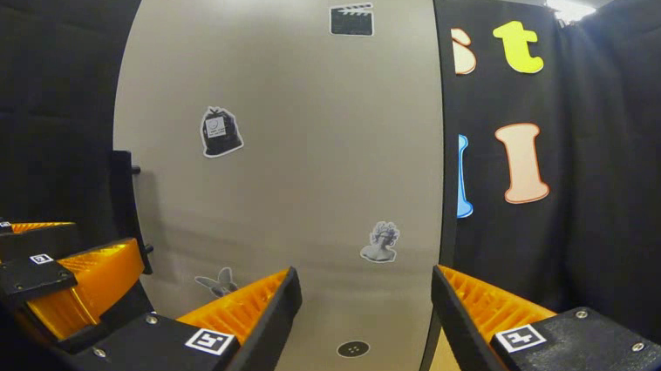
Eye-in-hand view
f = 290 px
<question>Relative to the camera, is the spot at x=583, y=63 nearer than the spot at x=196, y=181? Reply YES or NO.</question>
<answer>NO</answer>
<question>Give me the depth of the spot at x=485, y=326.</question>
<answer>85 millimeters</answer>
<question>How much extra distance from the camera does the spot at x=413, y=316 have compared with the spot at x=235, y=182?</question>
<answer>46 millimeters</answer>
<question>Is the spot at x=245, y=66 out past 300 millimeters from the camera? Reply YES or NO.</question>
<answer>NO</answer>
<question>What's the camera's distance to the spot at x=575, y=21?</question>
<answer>594 millimeters</answer>
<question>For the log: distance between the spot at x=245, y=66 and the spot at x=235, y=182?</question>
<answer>125 millimeters</answer>
